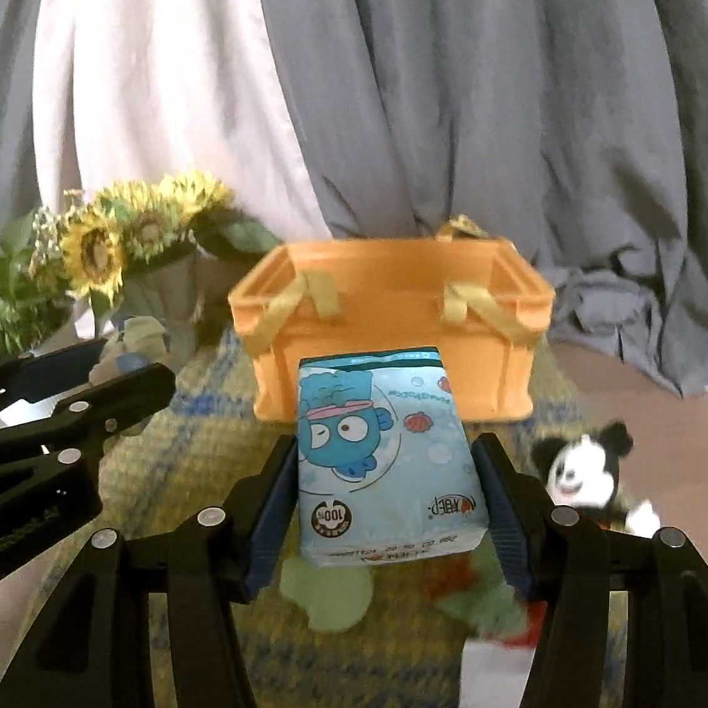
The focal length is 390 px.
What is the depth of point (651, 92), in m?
0.29
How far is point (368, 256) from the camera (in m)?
0.47
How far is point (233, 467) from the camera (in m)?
0.33
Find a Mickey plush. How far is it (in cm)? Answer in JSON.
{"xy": [584, 469], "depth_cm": 24.6}
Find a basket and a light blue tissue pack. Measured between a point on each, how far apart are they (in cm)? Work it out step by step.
Basket: pixel (390, 322), depth ~ 32.3 cm
Light blue tissue pack: pixel (384, 460), depth ~ 10.4 cm
Gap in the image plane ~ 4.8 cm
Depth gap = 32.3 - 10.4 = 21.9 cm
Distance = sqrt(gap in the image plane**2 + depth gap**2) = sqrt(4.8**2 + 21.9**2) = 22.4 cm
